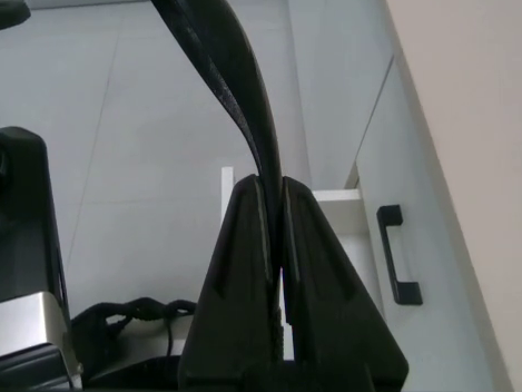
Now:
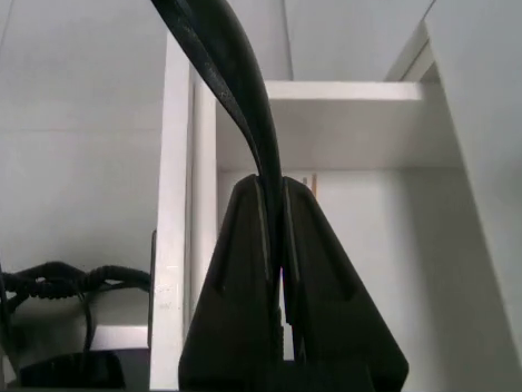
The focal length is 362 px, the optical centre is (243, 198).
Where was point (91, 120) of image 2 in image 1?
[161, 191]
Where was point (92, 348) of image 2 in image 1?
[170, 357]
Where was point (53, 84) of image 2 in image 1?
[133, 164]
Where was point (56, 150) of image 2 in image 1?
[135, 215]
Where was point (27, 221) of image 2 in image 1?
[116, 268]
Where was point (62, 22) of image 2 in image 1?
[139, 118]
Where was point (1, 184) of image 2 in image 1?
[97, 241]
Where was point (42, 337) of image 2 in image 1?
[137, 349]
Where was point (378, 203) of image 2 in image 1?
[356, 254]
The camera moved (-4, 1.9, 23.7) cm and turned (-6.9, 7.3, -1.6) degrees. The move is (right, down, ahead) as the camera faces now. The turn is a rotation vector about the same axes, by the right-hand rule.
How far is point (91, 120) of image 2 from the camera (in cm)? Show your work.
In image 1: (161, 191)
Lens distortion: small
With the camera's turn undone = (161, 191) rotated by (6.9, -7.3, 1.6) degrees = (110, 143)
Parallax in y = 143 − 120 = 23 px
Pixels from centre = 143 − 198 = -55 px
Depth = (focal length × move down − pixels from centre × move ahead) ÷ parallax = (362 × 1.9 − (-55) × 23.7) ÷ 23 = (687.8 − (-1303.5)) ÷ 23 = 1991.3 ÷ 23 = 86.6 cm
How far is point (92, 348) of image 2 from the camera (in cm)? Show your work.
In image 1: (170, 357)
Lens distortion: small
With the camera's turn undone = (170, 357) rotated by (6.9, -7.3, 1.6) degrees = (121, 309)
Parallax in y = 309 − 348 = -39 px
Pixels from centre = 309 − 198 = 111 px
Depth = (focal length × move down − pixels from centre × move ahead) ÷ parallax = (362 × 1.9 − 111 × 23.7) ÷ (-39) = (687.8 − 2630.7) ÷ (-39) = -1942.9 ÷ (-39) = 49.8 cm
